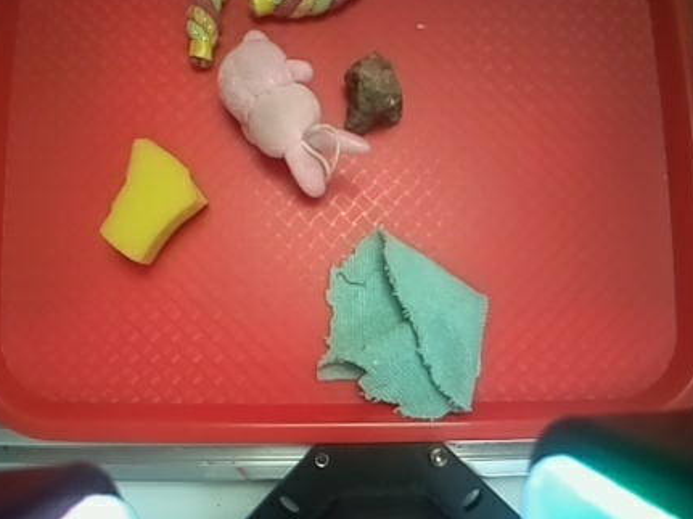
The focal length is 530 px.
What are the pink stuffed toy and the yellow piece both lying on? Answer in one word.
Tray
What's the depth of the point at column 552, row 402 in this frame (mm)?
279
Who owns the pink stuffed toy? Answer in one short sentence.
I can't tell from the photo who owns it.
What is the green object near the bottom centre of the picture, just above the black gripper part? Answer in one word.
Cloth
